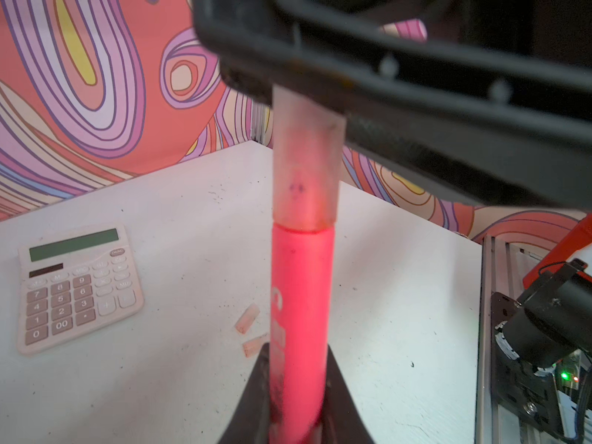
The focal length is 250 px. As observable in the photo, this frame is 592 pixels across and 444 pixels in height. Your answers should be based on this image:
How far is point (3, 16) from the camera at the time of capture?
350 millimetres

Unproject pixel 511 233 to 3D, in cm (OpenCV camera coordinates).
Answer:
(49.8, 2.5, 58.3)

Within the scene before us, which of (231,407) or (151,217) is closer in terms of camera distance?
(231,407)

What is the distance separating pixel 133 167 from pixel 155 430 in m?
0.520

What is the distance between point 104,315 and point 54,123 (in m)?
0.367

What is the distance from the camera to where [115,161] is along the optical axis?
54.3 cm

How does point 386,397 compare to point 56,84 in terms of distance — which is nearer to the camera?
point 386,397

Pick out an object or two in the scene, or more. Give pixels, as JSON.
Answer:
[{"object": "pink-red pen", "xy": [300, 292]}, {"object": "translucent pen cap", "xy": [304, 165]}]

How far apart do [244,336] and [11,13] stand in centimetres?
55.2

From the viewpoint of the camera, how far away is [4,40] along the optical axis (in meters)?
0.359

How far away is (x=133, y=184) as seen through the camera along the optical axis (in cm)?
53.7

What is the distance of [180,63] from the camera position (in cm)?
57.6

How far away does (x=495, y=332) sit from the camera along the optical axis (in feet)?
1.243

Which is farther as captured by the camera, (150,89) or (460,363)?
(150,89)

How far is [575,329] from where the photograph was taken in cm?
27.5

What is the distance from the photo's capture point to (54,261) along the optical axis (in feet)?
1.075

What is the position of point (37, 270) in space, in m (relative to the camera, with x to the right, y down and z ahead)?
(-0.333, 0.059, 0.316)

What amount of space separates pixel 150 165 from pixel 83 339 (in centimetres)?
43.1
